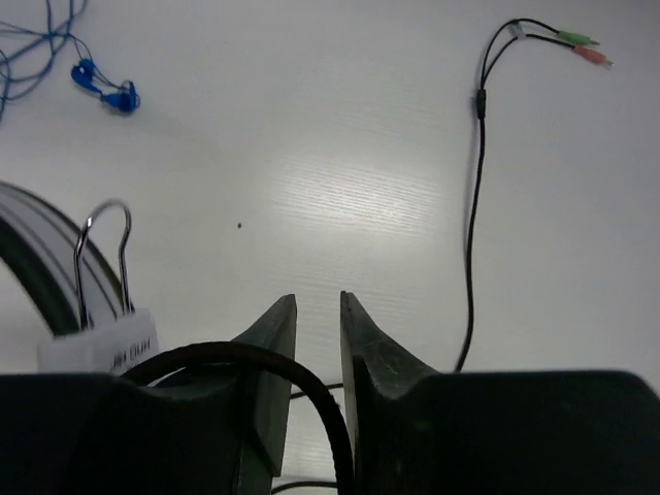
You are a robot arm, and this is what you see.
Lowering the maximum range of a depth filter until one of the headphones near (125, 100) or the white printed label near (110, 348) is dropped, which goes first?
the headphones
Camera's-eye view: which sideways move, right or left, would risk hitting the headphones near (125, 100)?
left
